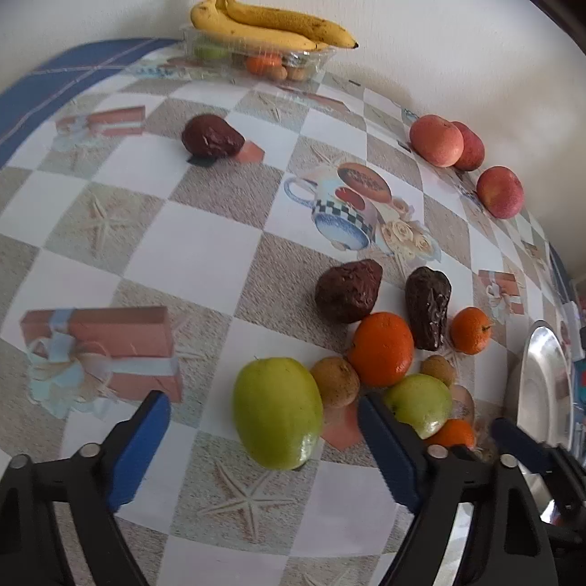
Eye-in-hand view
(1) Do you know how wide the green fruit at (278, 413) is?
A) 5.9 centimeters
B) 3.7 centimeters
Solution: B
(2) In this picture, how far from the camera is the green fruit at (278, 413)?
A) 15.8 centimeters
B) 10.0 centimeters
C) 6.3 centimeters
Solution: B
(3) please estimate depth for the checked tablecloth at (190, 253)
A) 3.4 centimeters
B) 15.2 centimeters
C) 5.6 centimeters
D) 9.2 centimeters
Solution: B
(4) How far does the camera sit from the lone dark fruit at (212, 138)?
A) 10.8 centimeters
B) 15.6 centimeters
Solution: B
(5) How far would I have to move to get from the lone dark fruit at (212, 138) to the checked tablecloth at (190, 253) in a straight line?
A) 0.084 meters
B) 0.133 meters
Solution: A
